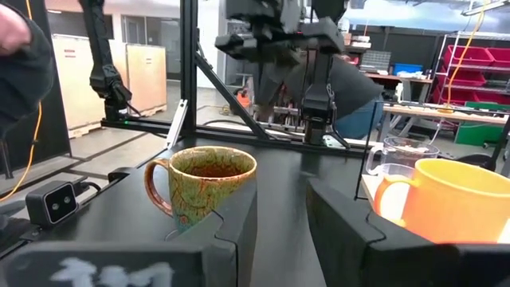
Q1. Suppose the image were accidentally flipped horizontally. Would the cup then show up to the left or right of the handle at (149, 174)?
A1. Left

Q2. Would moving the gripper left in the camera's view bring it closer to the cup?
A2. No

Q3. Suppose a tracker confused the two and placed the mug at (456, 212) at the handle's location. In the image, is its error toward the right or left?
A3. Left

Q4. In a camera frame with z pointing forward, is the z-offset from the mug to the cup positive or negative?
A4. Positive

Q5. If this photo were converted to a disparity image with closer points shown lighter, which would be darker, the mug or the cup?
A5. The cup

